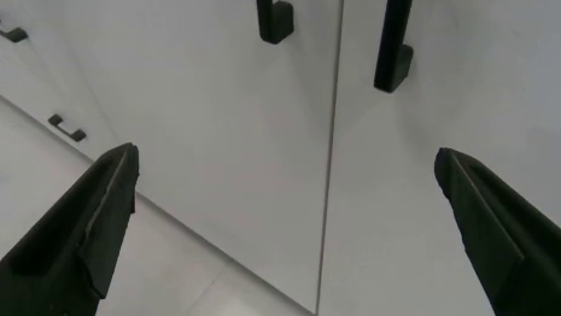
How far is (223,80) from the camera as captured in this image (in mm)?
351

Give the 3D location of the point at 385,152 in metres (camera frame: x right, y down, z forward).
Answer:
(0.075, -0.004, 0.286)

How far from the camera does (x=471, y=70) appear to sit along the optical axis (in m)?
0.210

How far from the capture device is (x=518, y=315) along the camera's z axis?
0.282ft

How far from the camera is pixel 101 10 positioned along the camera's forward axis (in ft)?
1.319

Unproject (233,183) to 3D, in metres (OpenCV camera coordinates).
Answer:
(-0.058, 0.031, 0.477)

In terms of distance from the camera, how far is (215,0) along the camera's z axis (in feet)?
0.958

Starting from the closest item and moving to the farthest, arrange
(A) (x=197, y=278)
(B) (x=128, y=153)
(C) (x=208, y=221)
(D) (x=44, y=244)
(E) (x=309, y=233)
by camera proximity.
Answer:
(D) (x=44, y=244), (B) (x=128, y=153), (E) (x=309, y=233), (C) (x=208, y=221), (A) (x=197, y=278)

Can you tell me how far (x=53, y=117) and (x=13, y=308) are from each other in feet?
2.761

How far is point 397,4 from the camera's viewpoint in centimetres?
18.5

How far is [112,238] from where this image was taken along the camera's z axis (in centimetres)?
9.6

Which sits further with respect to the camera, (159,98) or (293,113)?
(159,98)

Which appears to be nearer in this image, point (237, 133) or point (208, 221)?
point (237, 133)

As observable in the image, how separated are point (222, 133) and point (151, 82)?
0.347 ft

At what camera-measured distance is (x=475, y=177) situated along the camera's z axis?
10.7 cm

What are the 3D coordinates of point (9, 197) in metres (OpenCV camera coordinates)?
(-0.675, 0.097, 0.934)

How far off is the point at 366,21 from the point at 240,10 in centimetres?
9.9

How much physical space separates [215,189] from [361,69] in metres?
0.324

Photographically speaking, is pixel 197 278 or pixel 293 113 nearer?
pixel 293 113

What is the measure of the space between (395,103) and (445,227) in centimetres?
11.0

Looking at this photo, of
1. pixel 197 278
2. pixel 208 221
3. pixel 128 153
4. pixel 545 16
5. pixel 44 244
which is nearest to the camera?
pixel 44 244

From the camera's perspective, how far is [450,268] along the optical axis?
327 mm

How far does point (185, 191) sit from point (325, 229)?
273mm
